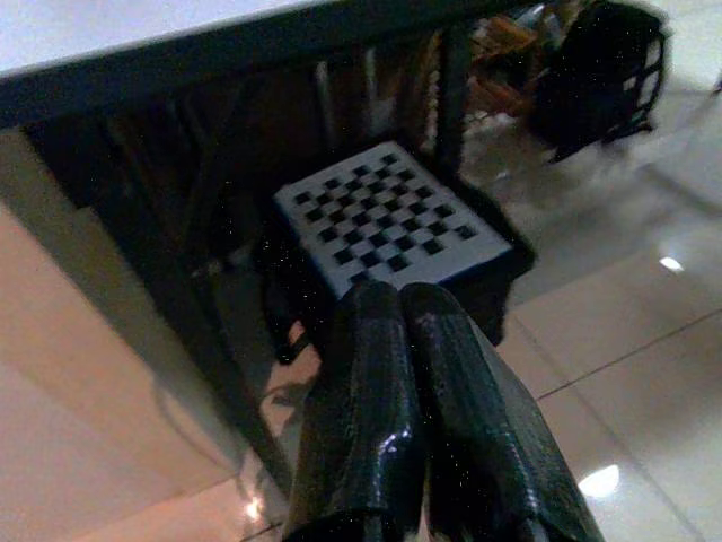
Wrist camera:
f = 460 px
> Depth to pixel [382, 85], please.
About 43.6 inches
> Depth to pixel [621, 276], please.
About 37.9 inches
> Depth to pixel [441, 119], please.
About 44.0 inches
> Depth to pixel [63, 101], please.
About 6.2 inches
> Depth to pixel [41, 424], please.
About 20.7 inches
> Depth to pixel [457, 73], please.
About 41.1 inches
